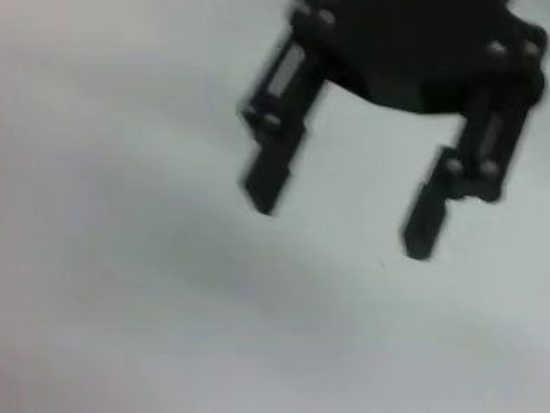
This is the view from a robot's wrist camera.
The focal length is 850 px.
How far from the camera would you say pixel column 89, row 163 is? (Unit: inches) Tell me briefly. Its depth is about 16.9 inches.
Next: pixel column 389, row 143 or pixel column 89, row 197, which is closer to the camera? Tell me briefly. Looks like pixel column 89, row 197.
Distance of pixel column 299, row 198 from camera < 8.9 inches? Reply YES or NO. NO
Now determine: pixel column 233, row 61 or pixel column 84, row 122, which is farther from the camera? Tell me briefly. Looks like pixel column 233, row 61.
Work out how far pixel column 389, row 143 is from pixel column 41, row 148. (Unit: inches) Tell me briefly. 8.1 inches or so.
